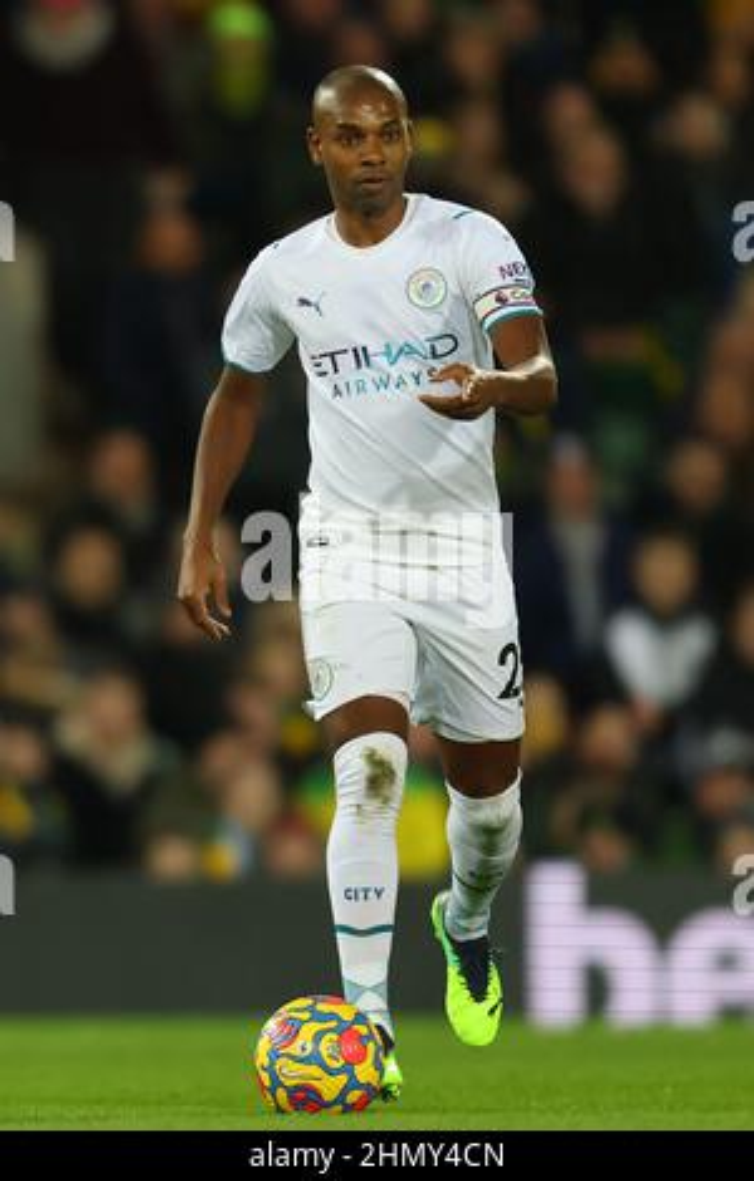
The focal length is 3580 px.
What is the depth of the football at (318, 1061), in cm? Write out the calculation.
Edges: (254, 1054), (382, 1054)
Real size ≈ 31.6 cm
Size in pixels = 382 − 254 = 128 px
Distance = focal length × real size ÷ size in pixels = 3580 × 31.6 ÷ 128 = 883.8 cm
